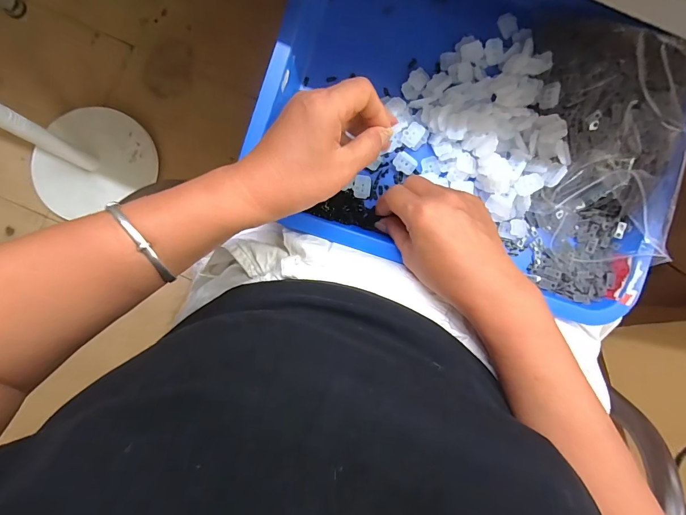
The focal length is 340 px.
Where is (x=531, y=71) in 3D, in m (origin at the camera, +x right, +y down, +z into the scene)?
(0.175, -0.172, 0.319)

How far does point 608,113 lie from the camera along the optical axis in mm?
309

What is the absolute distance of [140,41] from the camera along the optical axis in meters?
0.916

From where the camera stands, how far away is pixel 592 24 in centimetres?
31.1

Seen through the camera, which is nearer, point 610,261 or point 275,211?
point 275,211

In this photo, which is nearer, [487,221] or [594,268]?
[487,221]

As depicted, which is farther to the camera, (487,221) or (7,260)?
(487,221)

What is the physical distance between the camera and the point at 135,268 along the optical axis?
0.215 m

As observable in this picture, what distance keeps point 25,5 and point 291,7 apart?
1.105 metres

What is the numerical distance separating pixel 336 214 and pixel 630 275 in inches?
11.04

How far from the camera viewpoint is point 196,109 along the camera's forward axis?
2.987 ft

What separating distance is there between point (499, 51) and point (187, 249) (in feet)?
1.082

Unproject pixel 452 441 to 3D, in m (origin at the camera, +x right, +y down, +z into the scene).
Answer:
(0.051, 0.085, 0.159)

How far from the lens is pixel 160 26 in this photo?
92.5 centimetres

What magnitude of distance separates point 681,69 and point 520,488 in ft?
1.289

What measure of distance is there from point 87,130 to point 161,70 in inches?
9.49

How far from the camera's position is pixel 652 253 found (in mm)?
312

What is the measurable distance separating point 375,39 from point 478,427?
13.78 inches

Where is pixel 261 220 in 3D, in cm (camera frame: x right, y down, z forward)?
(-5.6, -2.5, 23.4)

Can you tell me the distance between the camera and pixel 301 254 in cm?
30.2

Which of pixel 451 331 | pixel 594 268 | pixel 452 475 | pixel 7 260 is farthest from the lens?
pixel 594 268

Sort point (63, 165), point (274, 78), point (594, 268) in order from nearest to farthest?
point (274, 78)
point (594, 268)
point (63, 165)

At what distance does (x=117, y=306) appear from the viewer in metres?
0.229
